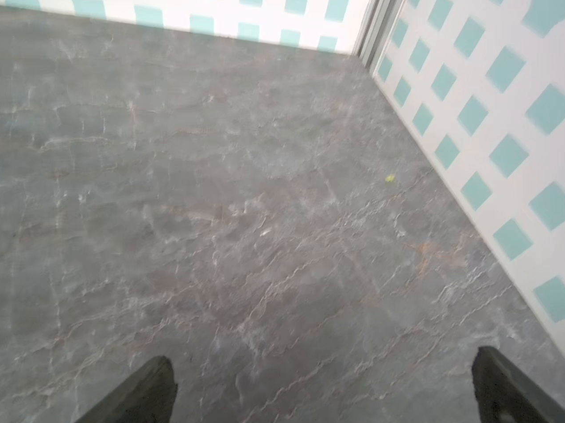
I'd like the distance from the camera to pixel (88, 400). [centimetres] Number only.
14.6
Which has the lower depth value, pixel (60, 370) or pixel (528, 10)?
pixel (60, 370)
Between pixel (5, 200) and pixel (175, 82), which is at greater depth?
pixel (175, 82)
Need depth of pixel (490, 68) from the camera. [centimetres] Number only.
27.3
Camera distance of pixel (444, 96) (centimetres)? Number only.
33.0
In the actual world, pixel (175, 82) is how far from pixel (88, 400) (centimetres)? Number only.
25.0
